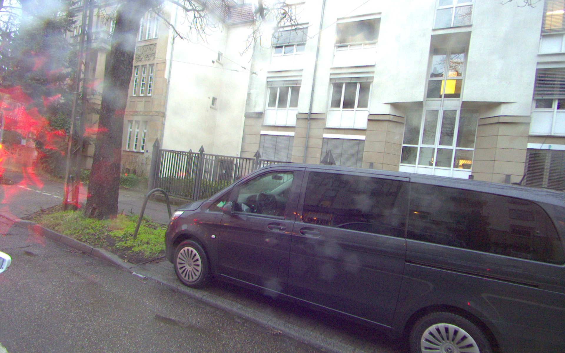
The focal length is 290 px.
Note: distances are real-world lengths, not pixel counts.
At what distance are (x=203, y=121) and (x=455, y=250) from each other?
23.8 meters

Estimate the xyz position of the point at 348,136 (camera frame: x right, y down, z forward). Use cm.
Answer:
(318, -226, 1418)

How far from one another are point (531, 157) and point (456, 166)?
8.23 feet

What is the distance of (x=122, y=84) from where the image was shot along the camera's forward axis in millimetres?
6615

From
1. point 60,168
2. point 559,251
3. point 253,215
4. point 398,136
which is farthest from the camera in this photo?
point 60,168

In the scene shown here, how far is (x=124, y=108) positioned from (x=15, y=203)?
486 cm

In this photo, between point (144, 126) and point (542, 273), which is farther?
point (144, 126)

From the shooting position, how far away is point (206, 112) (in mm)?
24399

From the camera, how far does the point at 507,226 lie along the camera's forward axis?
2.47 metres

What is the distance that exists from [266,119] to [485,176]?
10.9 meters

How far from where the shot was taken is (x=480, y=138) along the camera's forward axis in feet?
39.8

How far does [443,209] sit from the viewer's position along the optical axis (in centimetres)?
270

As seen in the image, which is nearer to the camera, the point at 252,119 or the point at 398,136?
the point at 398,136

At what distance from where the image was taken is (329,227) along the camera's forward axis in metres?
3.16

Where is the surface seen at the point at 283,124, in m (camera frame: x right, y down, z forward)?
(-0.01, -3.19, 16.08)

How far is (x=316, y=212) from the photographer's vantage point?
10.6 feet

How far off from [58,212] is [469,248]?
8253 millimetres

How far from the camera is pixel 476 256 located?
252 centimetres

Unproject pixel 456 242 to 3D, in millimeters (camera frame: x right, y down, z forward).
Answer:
(1572, 507, 2640)

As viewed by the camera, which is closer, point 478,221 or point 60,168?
point 478,221

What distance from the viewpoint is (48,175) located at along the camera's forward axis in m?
14.9

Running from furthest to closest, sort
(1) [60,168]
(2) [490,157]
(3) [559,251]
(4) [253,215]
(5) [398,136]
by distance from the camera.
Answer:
(1) [60,168]
(5) [398,136]
(2) [490,157]
(4) [253,215]
(3) [559,251]

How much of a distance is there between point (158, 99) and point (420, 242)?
2154 centimetres
